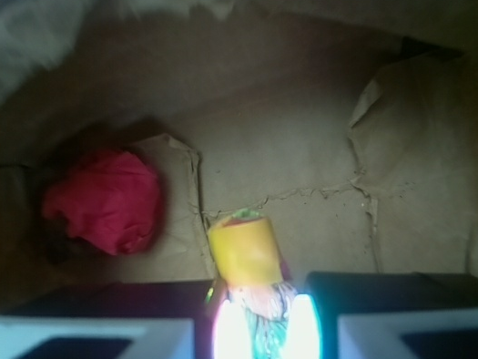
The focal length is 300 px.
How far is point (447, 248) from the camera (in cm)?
17.6
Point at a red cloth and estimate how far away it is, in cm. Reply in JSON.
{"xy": [107, 199], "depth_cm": 16.4}
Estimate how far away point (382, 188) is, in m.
0.186
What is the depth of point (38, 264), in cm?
18.7
